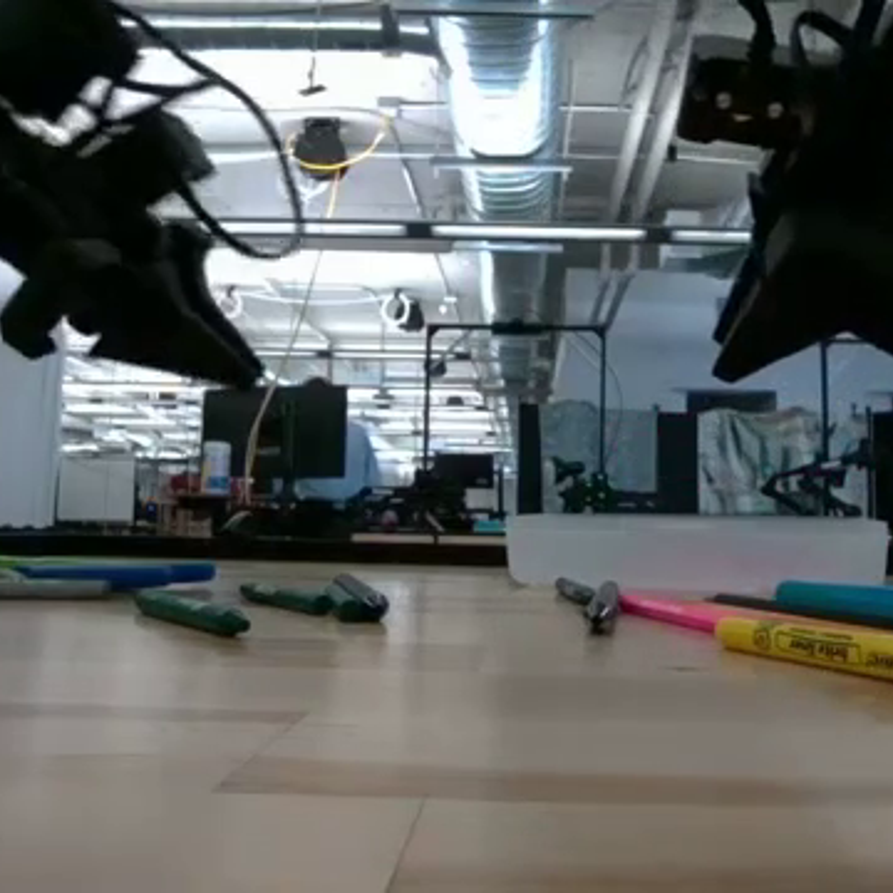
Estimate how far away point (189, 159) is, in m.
0.396
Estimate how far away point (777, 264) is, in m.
0.269
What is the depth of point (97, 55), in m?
0.410
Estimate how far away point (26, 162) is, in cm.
38.5
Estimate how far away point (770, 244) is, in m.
0.287
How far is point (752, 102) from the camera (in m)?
0.282
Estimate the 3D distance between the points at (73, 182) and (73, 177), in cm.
0.7
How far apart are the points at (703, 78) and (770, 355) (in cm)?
12.1
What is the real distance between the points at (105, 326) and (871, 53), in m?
0.348
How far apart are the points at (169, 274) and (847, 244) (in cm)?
31.3
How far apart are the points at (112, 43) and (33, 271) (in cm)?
15.5
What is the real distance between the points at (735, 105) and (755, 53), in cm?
1.7
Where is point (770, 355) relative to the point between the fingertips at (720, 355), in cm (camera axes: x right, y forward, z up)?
1.3, -3.4, -0.4
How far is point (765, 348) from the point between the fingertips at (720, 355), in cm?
3.8
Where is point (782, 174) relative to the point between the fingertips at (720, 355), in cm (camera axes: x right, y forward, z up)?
2.0, -2.9, 7.7
